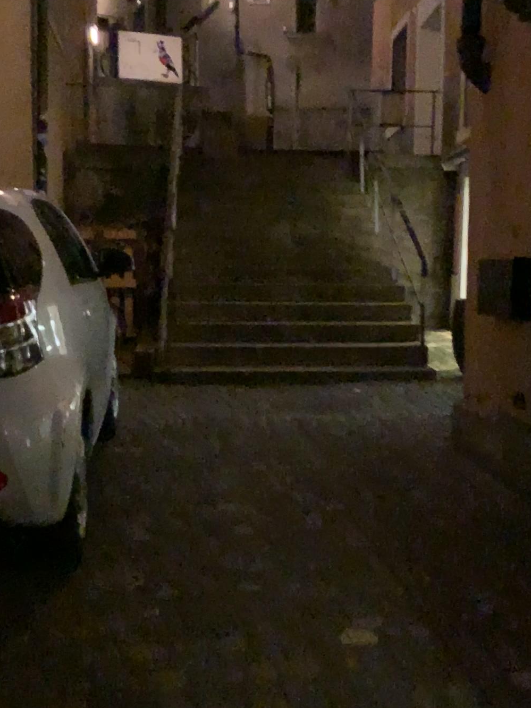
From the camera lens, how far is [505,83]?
4.26 meters

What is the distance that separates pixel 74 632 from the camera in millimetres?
2744

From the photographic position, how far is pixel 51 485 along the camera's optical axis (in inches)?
114

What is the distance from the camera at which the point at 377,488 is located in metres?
4.16

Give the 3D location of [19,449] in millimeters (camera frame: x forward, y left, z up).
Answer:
(2798, 808, -313)

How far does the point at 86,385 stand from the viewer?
4703 mm

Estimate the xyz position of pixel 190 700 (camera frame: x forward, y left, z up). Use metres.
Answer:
(2.37, 0.21, -0.96)

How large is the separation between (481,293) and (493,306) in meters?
0.19

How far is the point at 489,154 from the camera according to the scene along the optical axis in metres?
4.48

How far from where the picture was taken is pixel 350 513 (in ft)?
12.5

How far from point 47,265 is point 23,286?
0.19 metres

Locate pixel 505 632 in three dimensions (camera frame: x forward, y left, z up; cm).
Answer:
(273, -77, -89)

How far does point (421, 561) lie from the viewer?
3.29 meters

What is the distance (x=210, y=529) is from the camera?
11.9 feet

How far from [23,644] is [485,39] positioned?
3678 millimetres

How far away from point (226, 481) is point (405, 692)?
201 centimetres
